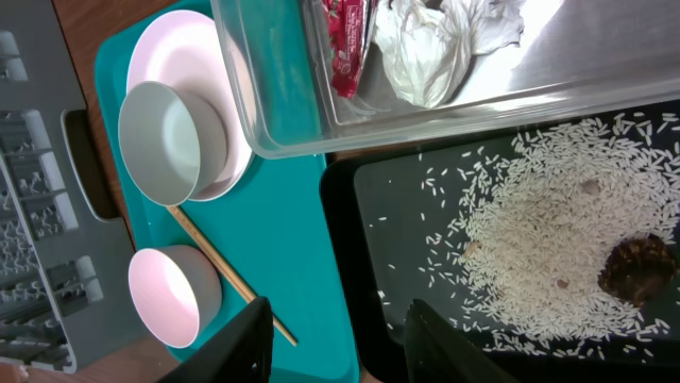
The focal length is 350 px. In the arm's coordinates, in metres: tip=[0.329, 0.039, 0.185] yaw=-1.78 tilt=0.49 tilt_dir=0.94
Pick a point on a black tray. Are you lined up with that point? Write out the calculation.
Black tray: at (345, 185)
Going straight down, the gripper lands at: (448, 184)
Gap right in the image ≈ -0.083 m
Gap up in the image ≈ -0.008 m
Image right, in the arm's axes = (cos(yaw), sin(yaw)) = (cos(-1.78), sin(-1.78)) = (-0.208, -0.978)
Image up, in the arm's axes = (-sin(yaw), cos(yaw)) = (0.978, -0.208)
Move = gap right × image right + gap up × image up = -0.083 × (-0.208, -0.978) + (-0.008) × (0.978, -0.208) = (0.009, 0.083) m
New position = tip + move = (0.329, 0.039) + (0.009, 0.083) = (0.338, 0.122) m
Length of the move = √(0.009² + 0.083²) = 0.083 m
Lined up (within 0.02 m)? 0.083 ≥ 0.02, so no
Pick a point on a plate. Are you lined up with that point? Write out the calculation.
Plate: at (175, 60)
Going straight down, the gripper lands at: (448, 184)
Gap right in the image ≈ -0.286 m
Gap up in the image ≈ 0.104 m
Image right, in the arm's axes = (cos(yaw), sin(yaw)) = (cos(-1.78), sin(-1.78)) = (-0.208, -0.978)
Image up, in the arm's axes = (-sin(yaw), cos(yaw)) = (0.978, -0.208)
Move = gap right × image right + gap up × image up = -0.286 × (-0.208, -0.978) + 0.104 × (0.978, -0.208) = (0.161, 0.258) m
New position = tip + move = (0.329, 0.039) + (0.161, 0.258) = (0.490, 0.297) m
Length of the move = √(0.161² + 0.258²) = 0.304 m
Lined up (within 0.02 m)? 0.304 ≥ 0.02, so no
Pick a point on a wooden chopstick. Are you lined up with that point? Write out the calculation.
Wooden chopstick: at (220, 264)
Going straight down, the gripper lands at: (448, 184)
Gap right in the image ≈ -0.241 m
Gap up in the image ≈ -0.118 m
Image right, in the arm's axes = (cos(yaw), sin(yaw)) = (cos(-1.78), sin(-1.78)) = (-0.208, -0.978)
Image up, in the arm's axes = (-sin(yaw), cos(yaw)) = (0.978, -0.208)
Move = gap right × image right + gap up × image up = -0.241 × (-0.208, -0.978) + (-0.118) × (0.978, -0.208) = (-0.065, 0.260) m
New position = tip + move = (0.329, 0.039) + (-0.065, 0.260) = (0.264, 0.299) m
Length of the move = √((-0.065)² + 0.260²) = 0.268 m
Lined up (within 0.02 m)? 0.268 ≥ 0.02, so no
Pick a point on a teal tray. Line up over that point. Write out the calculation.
Teal tray: at (262, 223)
Going straight down, the gripper lands at: (448, 184)
Gap right in the image ≈ -0.181 m
Gap up in the image ≈ -0.061 m
Image right, in the arm's axes = (cos(yaw), sin(yaw)) = (cos(-1.78), sin(-1.78)) = (-0.208, -0.978)
Image up, in the arm's axes = (-sin(yaw), cos(yaw)) = (0.978, -0.208)
Move = gap right × image right + gap up × image up = -0.181 × (-0.208, -0.978) + (-0.061) × (0.978, -0.208) = (-0.022, 0.190) m
New position = tip + move = (0.329, 0.039) + (-0.022, 0.190) = (0.307, 0.229) m
Length of the move = √((-0.022)² + 0.190²) = 0.191 m
Already lined up (within 0.02 m)? 0.191 ≥ 0.02, so no
